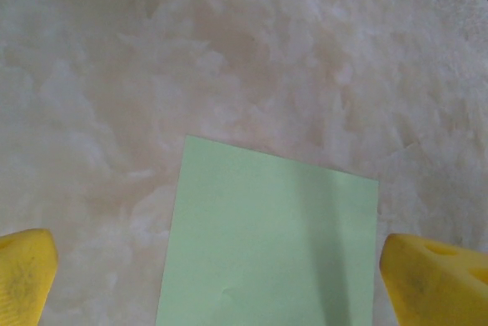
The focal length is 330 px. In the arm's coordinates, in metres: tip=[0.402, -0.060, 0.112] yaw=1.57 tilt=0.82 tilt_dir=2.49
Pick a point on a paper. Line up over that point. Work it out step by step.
Paper: at (271, 243)
Spot straight below the gripper: (118, 217)
Error right in the picture ≈ 0.106 m
Error up in the picture ≈ -0.023 m
Picture right, in the arm's axes = (cos(yaw), sin(yaw)) = (cos(1.57), sin(1.57)) = (0.001, 1.000)
Picture up, in the arm's axes = (-sin(yaw), cos(yaw)) = (-1.000, 0.001)
Move = error right × picture right + error up × picture up = 0.106 × (0.001, 1.000) + (-0.023) × (-1.000, 0.001) = (0.023, 0.106) m
New position = tip + move = (0.402, -0.060) + (0.023, 0.106) = (0.425, 0.046) m
Length of the move = √(0.023² + 0.106²) = 0.108 m
Already lined up (within 0.02 m)? 0.108 ≥ 0.02, so no
